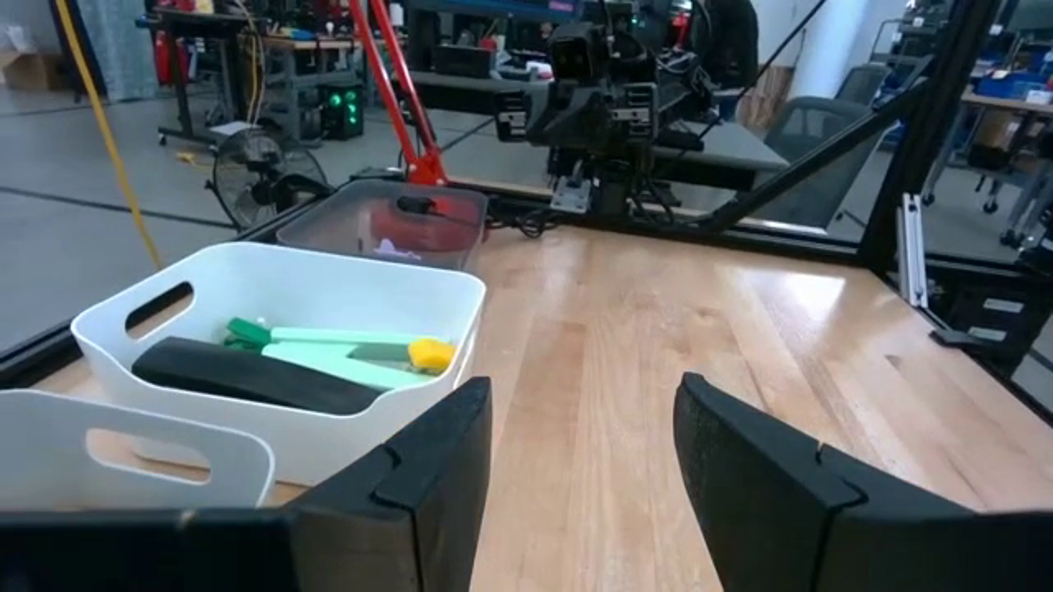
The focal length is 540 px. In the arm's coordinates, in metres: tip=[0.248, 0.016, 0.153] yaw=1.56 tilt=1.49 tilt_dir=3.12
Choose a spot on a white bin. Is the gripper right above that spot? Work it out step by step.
White bin: at (301, 288)
Where the gripper would land: below the image
Gap right in the image ≈ -0.163 m
Gap up in the image ≈ 0.255 m
Image right, in the arm's axes = (cos(yaw), sin(yaw)) = (cos(1.56), sin(1.56)) = (0.011, 1.000)
Image up, in the arm's axes = (-sin(yaw), cos(yaw)) = (-1.000, 0.011)
Move = gap right * image right + gap up * image up = -0.163 * (0.011, 1.000) + 0.255 * (-1.000, 0.011) = (-0.257, -0.160) m
New position = tip + move = (0.248, 0.016) + (-0.257, -0.160) = (-0.009, -0.144) m
Distance to move = sqrt((-0.257)^2 + (-0.160)^2) = 0.303 m
Lined up (within 0.02 m)? 0.303 >= 0.02, so no
